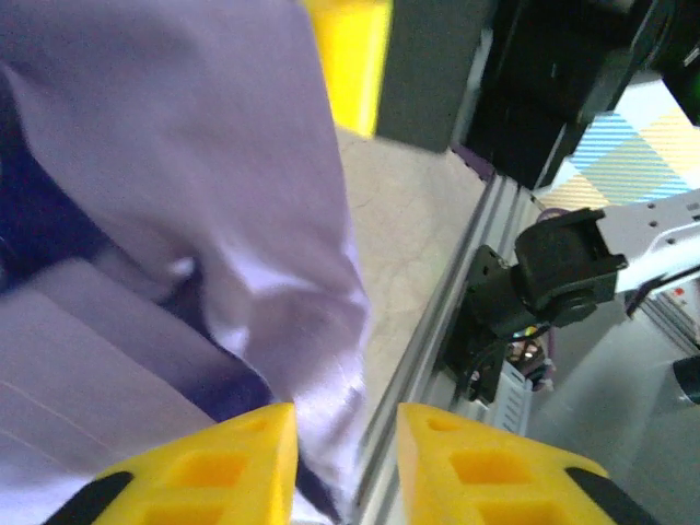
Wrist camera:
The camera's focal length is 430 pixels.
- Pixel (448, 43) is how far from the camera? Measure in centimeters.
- Along the camera's viewing axis, pixel (448, 43) is 11.1 centimeters out.
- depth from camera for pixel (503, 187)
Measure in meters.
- Seen from the camera, pixel (503, 187) lies at a depth of 0.650 meters.
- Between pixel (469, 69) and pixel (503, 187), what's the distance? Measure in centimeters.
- The Euclidean distance from pixel (469, 69) to pixel (503, 187) measures 57.2 centimeters.
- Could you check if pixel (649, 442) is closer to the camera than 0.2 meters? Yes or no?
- No
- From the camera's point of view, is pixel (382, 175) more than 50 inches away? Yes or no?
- No
